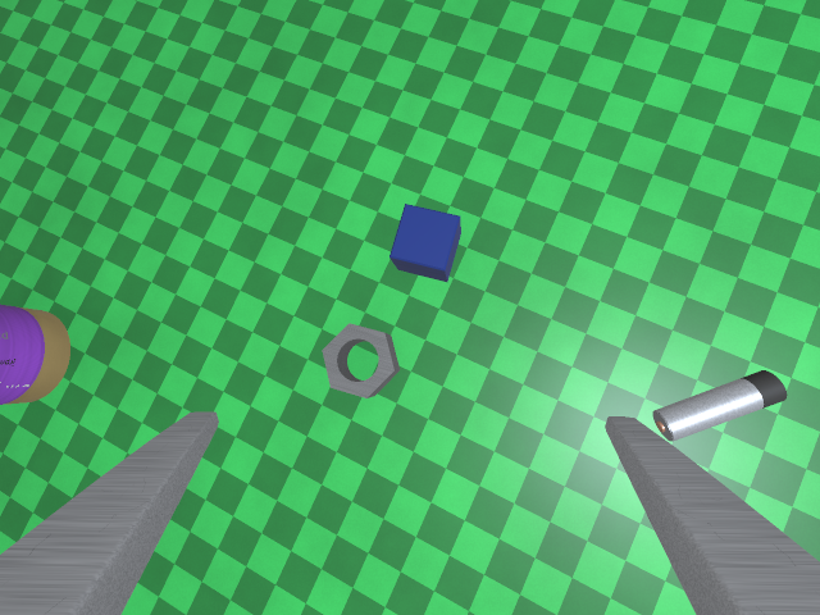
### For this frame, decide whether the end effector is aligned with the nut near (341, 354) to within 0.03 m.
no

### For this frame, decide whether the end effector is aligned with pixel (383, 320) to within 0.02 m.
no

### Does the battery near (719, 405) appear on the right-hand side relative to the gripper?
yes

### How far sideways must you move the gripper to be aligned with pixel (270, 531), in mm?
Maybe 71 mm left.

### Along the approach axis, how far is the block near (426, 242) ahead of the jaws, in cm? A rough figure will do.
10 cm in the pointing direction.

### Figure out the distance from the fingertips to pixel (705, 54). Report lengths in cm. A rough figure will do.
About 25 cm straight-line.

